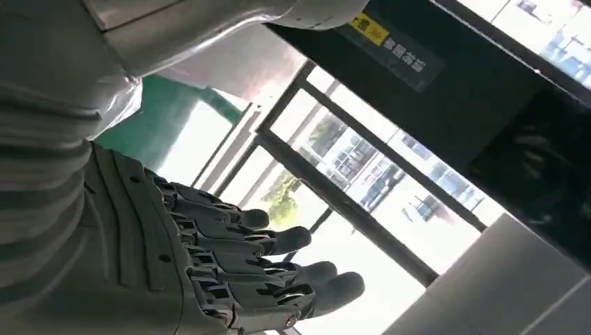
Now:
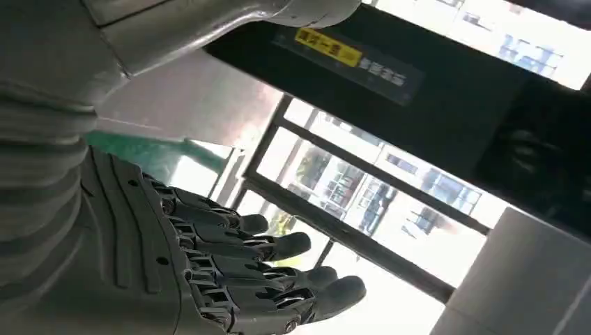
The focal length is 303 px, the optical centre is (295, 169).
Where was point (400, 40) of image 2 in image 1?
[429, 26]
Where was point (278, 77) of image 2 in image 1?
[305, 42]
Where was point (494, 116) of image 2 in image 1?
[501, 117]
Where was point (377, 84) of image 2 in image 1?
[397, 67]
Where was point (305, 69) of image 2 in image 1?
[331, 39]
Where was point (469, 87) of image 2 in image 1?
[484, 85]
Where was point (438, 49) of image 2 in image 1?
[464, 41]
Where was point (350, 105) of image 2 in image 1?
[368, 82]
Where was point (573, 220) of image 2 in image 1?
[549, 227]
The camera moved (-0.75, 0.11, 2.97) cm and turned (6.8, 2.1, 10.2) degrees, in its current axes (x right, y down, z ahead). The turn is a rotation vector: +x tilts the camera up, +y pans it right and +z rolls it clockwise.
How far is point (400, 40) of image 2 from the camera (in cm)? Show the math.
In image 1: (429, 26)
Lens distortion: small
With the camera's turn undone = (429, 26) rotated by (-6.8, -2.1, -10.2) degrees = (387, 50)
Disparity in x = 387 - 400 = -13 px
Pixels from centre = 387 - 295 = 92 px
Depth = (focal length * move right - pixels from centre * move ahead) / disparity = (303 * (-0.75) - 92 * 2.97) / (-13) = (-227.25 - 273.24) / (-13) = -500.49 / (-13) = 38.5 cm
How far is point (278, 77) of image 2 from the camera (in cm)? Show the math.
In image 1: (305, 42)
Lens distortion: small
With the camera's turn undone = (305, 42) rotated by (-6.8, -2.1, -10.2) degrees = (275, 83)
Disparity in y = 83 - 77 = 6 px, too small to triangulate
Depth by eye ~ 43.7 cm
